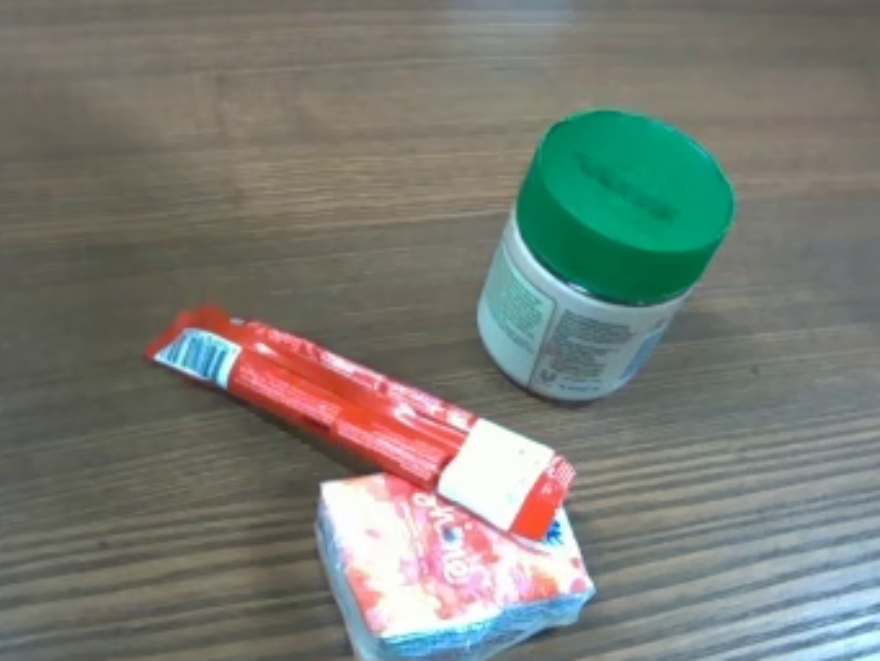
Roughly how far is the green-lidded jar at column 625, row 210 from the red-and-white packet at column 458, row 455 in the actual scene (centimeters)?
approximately 9.0 centimeters
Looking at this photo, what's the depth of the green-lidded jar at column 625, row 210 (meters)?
approximately 0.255 meters
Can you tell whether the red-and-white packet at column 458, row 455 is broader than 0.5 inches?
yes
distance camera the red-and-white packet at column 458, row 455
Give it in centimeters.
approximately 25.1 centimeters
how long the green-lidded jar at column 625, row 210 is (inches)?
approximately 4.0 inches
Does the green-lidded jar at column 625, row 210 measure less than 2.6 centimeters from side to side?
no
